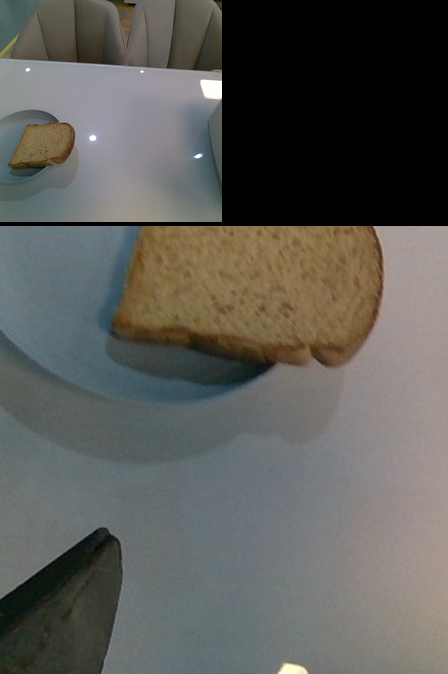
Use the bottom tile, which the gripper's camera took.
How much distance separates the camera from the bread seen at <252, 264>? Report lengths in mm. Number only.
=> 344
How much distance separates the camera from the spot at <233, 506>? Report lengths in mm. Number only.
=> 350
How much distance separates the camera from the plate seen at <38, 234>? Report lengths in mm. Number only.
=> 345
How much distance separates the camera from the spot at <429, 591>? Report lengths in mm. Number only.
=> 379
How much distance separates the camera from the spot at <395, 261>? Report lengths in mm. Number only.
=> 421
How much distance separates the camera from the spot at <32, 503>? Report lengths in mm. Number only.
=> 321
